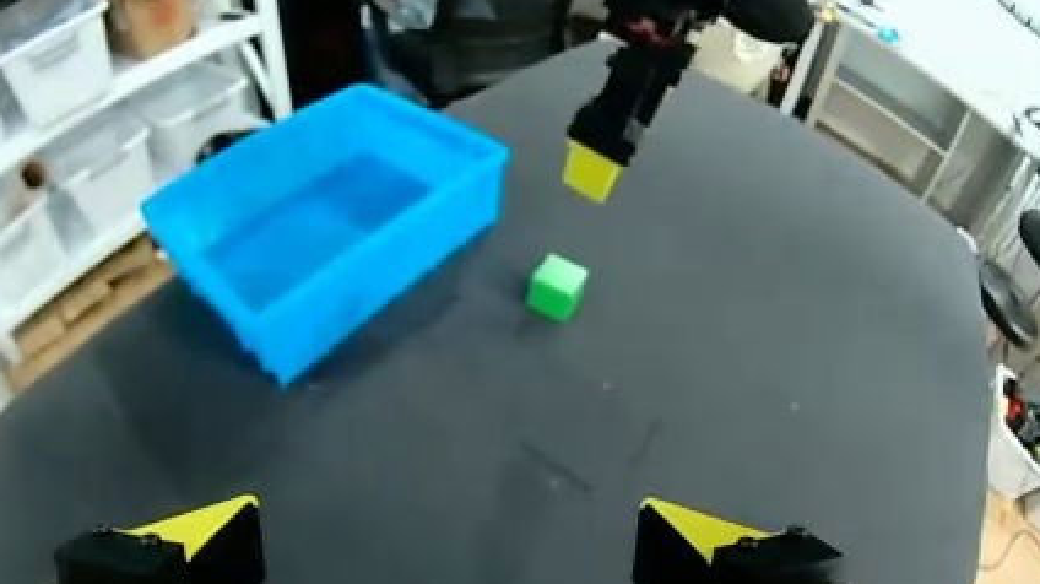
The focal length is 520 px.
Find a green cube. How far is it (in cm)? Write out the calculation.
Location: (555, 293)
Edges: (543, 315), (571, 260)
Apparent span = √((571 − 543)² + (315 − 260)²) = 62 px
Real span ≈ 4.3 cm
Distance = focal length × real span ÷ apparent span = 520 × 4.3 ÷ 62 = 36.1 cm
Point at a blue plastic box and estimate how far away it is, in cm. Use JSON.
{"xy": [320, 217], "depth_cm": 41.6}
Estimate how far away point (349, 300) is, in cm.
32.3
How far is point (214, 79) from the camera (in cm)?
136.7
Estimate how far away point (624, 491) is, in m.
0.28
